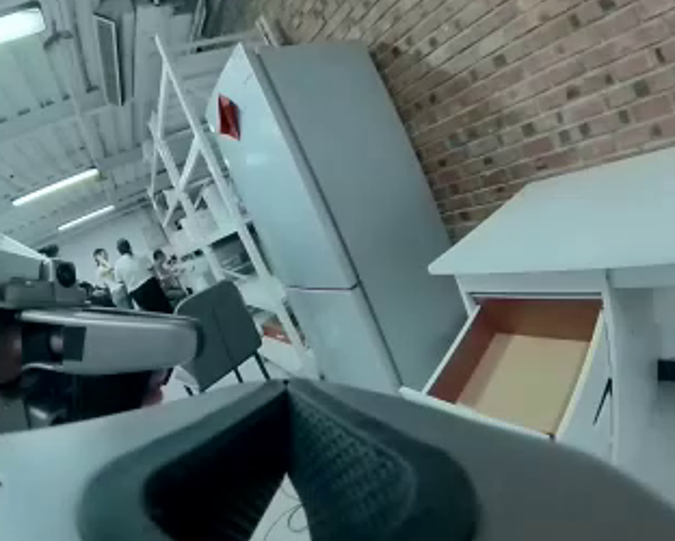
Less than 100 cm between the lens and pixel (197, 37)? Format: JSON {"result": false}
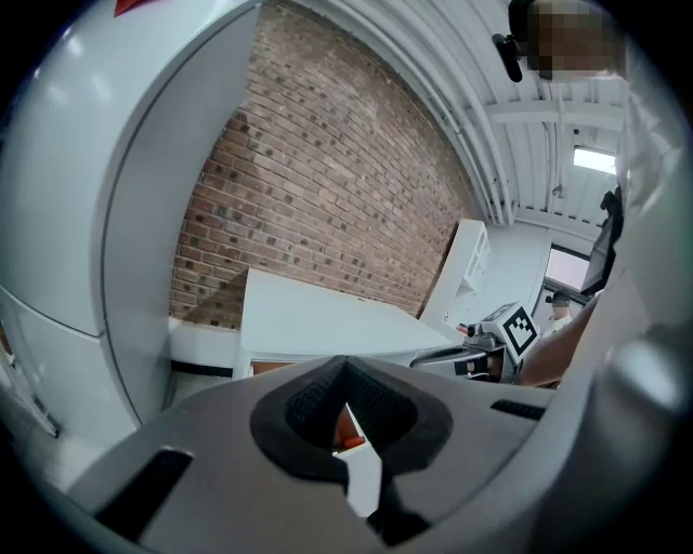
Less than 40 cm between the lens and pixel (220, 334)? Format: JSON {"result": false}
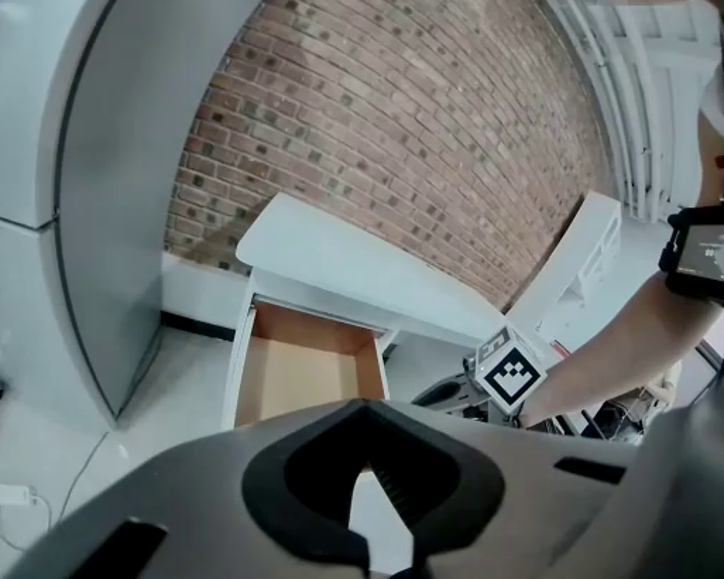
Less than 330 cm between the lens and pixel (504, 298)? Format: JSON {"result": true}
